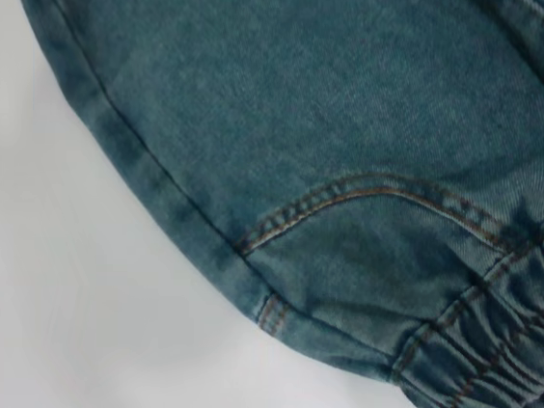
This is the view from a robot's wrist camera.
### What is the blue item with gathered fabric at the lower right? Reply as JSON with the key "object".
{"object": "denim garment"}

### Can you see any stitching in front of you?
Yes, there is.

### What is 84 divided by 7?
84 divided by 7 is 12.

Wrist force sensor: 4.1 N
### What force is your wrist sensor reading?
The wrist force sensor reads 4.1 N.

### how far away is the spot at (513, 362) from the camera in this shot
In centimetres, please. Roughly is fine.
Roughly 22 centimetres

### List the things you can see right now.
I can see a denim garment lying on a plain white surface.

